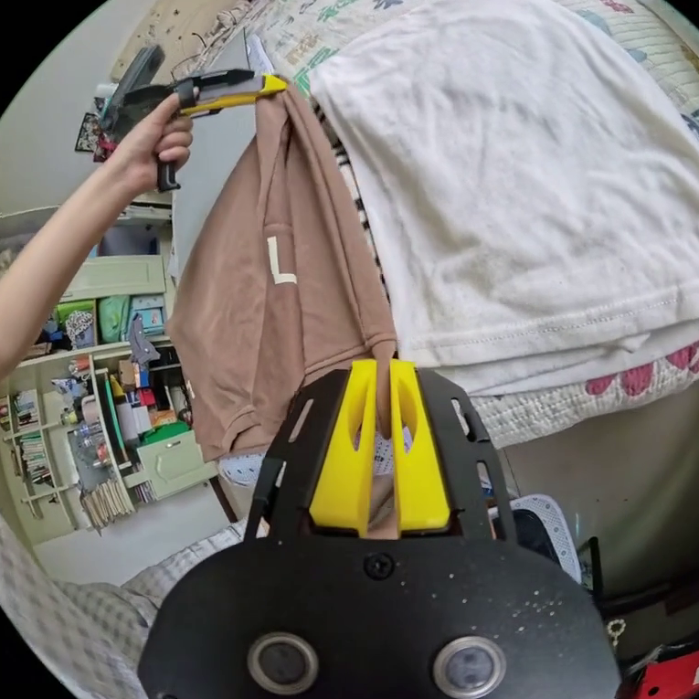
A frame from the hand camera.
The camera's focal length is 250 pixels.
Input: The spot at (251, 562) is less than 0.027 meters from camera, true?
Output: No
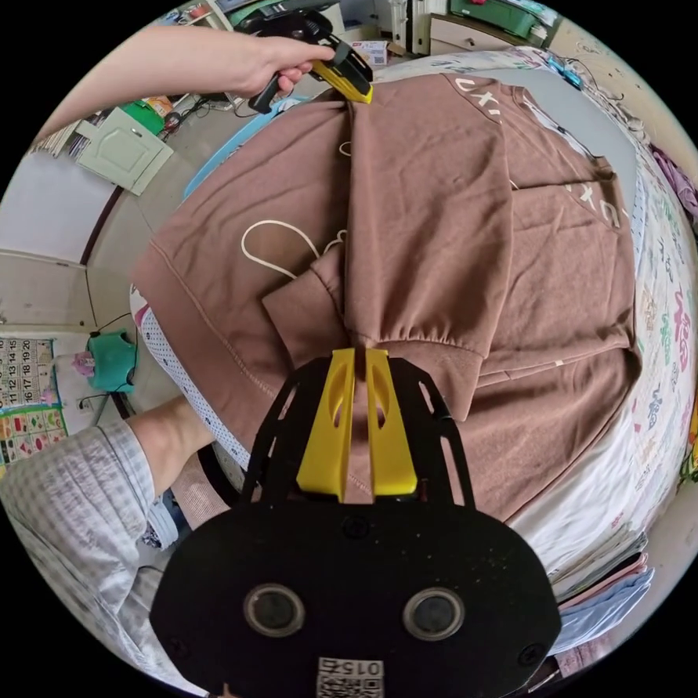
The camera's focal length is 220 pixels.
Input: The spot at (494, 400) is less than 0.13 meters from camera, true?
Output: No
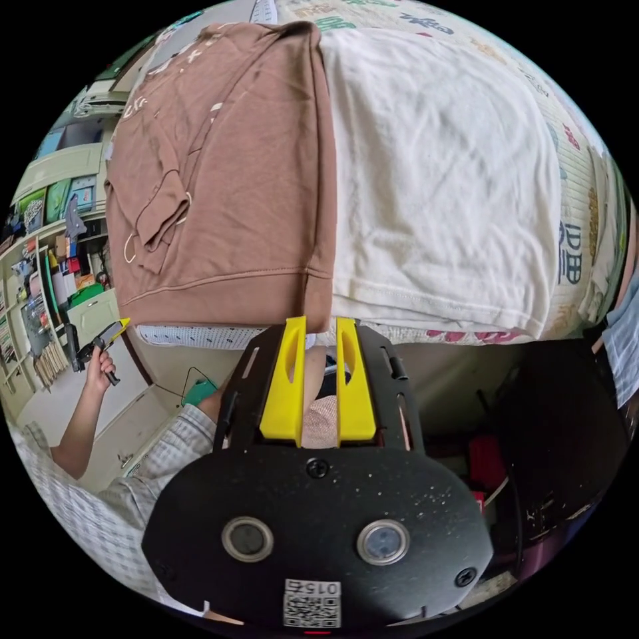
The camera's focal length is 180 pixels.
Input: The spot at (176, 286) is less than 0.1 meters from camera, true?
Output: No
